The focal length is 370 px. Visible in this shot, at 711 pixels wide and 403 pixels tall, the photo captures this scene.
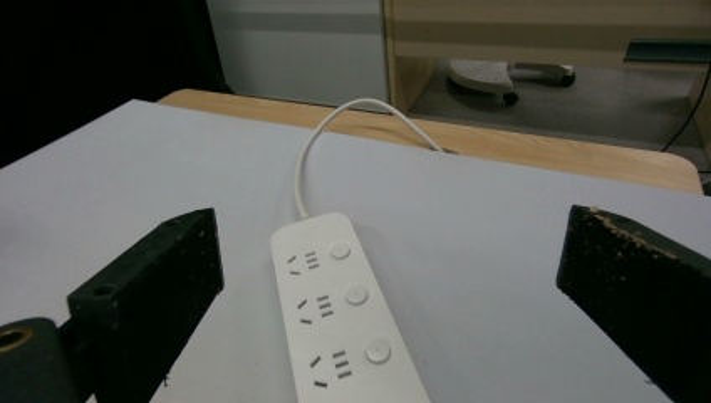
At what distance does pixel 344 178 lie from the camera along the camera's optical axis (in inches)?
15.78

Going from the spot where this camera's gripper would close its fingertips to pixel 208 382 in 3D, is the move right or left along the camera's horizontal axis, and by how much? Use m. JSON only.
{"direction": "left", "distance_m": 0.106}

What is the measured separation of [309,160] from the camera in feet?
1.435

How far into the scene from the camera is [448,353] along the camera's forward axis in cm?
23.8

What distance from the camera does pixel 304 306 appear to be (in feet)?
0.795

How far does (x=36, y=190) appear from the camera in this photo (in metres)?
0.457

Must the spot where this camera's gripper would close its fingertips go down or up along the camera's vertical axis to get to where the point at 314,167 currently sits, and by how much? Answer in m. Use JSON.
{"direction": "up", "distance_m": 0.046}

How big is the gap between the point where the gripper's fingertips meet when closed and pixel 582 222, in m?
0.052

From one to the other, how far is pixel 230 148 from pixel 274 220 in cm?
17.6

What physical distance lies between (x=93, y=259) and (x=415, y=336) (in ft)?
1.013

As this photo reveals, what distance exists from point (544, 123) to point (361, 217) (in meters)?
1.458

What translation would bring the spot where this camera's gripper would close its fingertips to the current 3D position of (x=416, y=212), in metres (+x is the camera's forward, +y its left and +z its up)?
(0.234, -0.050, -0.004)

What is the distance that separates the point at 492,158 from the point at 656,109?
158.1 cm

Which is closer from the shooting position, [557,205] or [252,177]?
[557,205]

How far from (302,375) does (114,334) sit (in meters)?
0.169

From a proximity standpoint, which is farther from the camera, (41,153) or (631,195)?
(41,153)

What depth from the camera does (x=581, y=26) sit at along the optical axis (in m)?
1.078

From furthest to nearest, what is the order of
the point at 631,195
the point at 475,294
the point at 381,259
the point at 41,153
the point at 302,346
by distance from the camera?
1. the point at 41,153
2. the point at 631,195
3. the point at 381,259
4. the point at 475,294
5. the point at 302,346

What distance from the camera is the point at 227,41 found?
153.7cm

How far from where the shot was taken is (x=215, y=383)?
23.9cm

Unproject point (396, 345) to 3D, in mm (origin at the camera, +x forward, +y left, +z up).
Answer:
(215, -25, -85)

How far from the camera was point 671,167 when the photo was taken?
37.9 centimetres

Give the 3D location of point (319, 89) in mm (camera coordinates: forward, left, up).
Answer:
(1565, 152, 478)

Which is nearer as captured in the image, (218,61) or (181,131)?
(181,131)

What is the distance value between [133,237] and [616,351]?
415 mm

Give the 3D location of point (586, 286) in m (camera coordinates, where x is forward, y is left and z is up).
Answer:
(0.087, -0.056, -0.020)

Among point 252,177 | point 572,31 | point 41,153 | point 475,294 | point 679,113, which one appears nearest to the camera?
point 475,294
